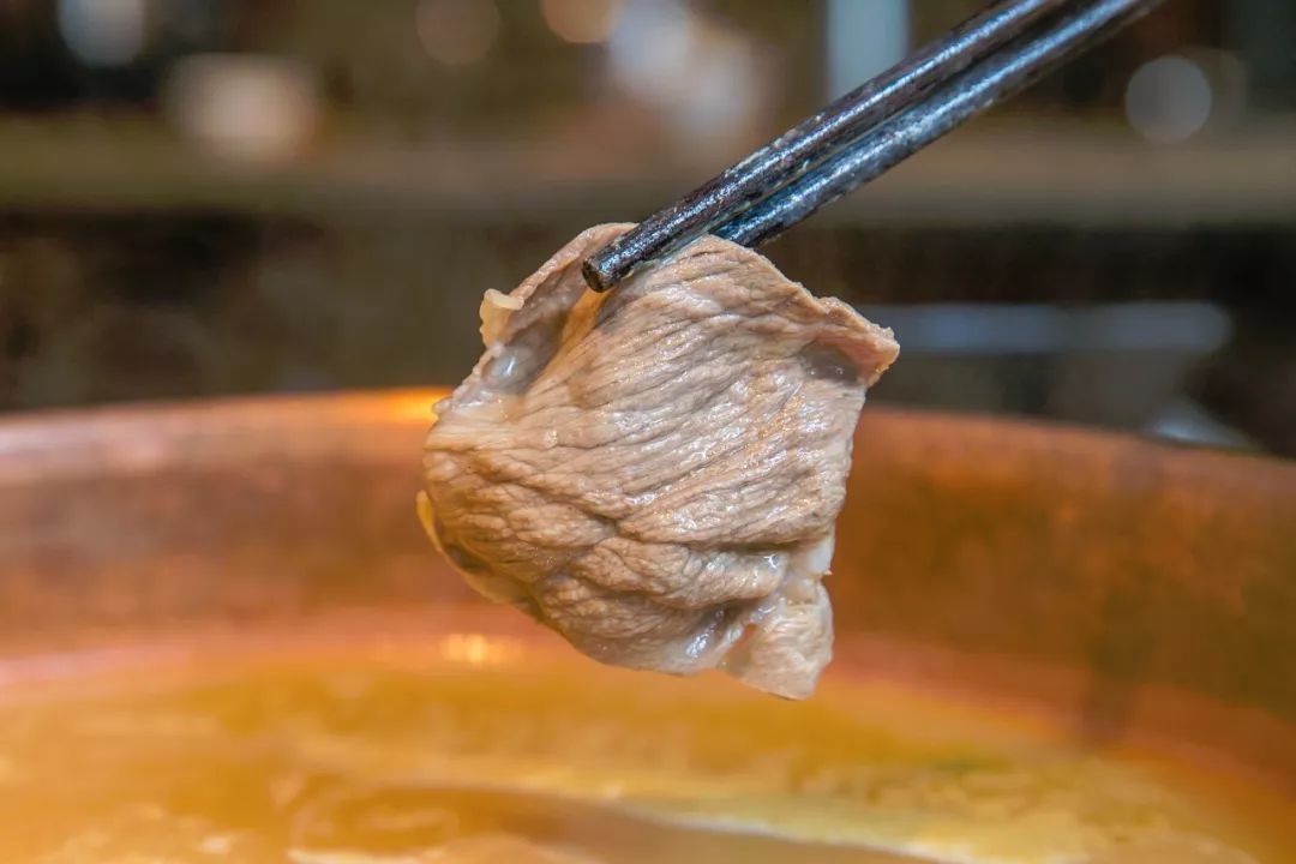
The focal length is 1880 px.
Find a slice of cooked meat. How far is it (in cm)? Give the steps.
Position in the image: (658, 459)
Opposite edges: (483, 358), (828, 559)
Size in the image = sqrt((828 - 483)^2 + (559 - 358)^2) = 399 px
True size: about 5.8 cm
Distance from the camera = focal length * true size / size in the image = 1880 * 5.8 / 399 = 27.3 cm
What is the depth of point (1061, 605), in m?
0.347
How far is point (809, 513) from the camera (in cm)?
27.3
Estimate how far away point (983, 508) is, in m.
0.349
